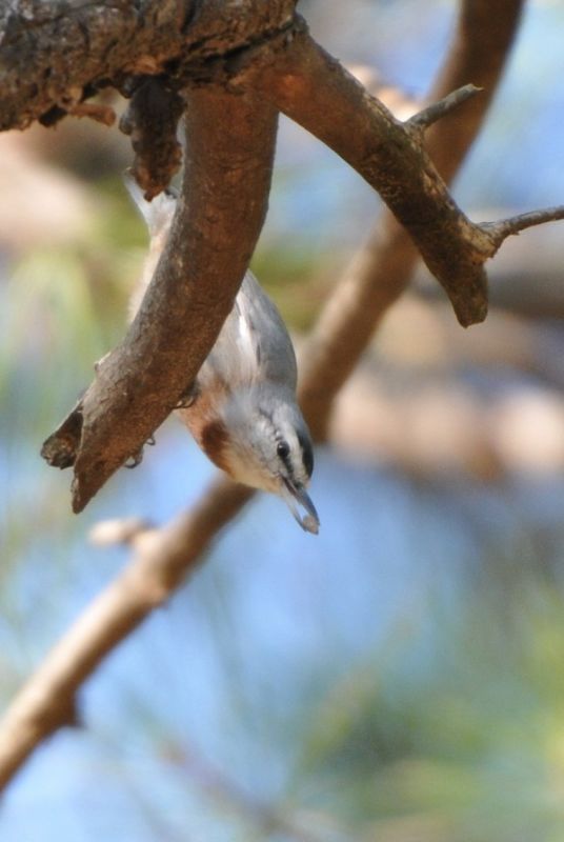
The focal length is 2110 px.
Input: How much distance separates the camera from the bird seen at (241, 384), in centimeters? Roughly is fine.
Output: 62 cm
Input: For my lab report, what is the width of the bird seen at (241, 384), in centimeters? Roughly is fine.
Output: 4 cm
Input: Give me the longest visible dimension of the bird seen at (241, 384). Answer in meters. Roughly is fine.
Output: 0.12 m
